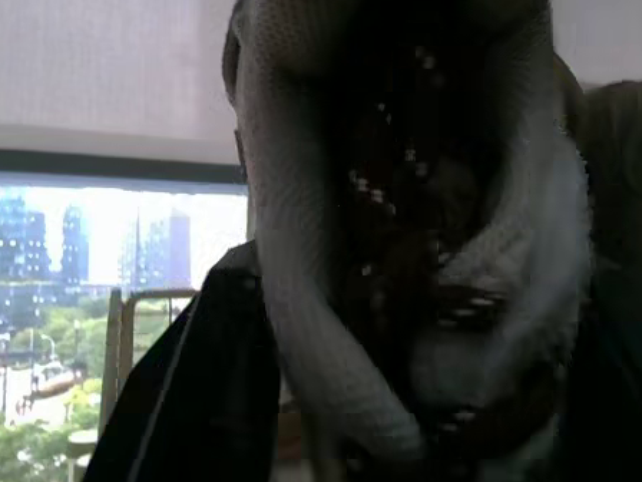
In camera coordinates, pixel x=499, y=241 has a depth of 5.9cm.
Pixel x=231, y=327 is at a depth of 7.0cm.
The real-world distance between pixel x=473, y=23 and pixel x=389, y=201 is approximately 2.5cm.
